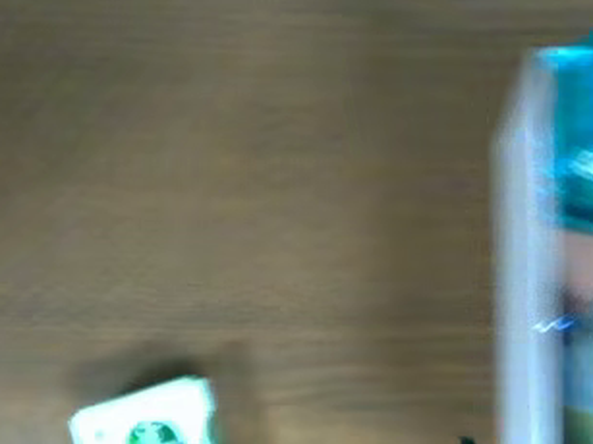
From the scale located at (389, 67), how far is pixel (244, 423)? [cm]

not visible

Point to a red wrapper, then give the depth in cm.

no red wrapper visible

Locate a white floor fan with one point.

white floor fan not found

Give me the depth of pixel (485, 313). [cm]

28.1

In this picture, how far from the camera is pixel (248, 224)? [cm]

31.0

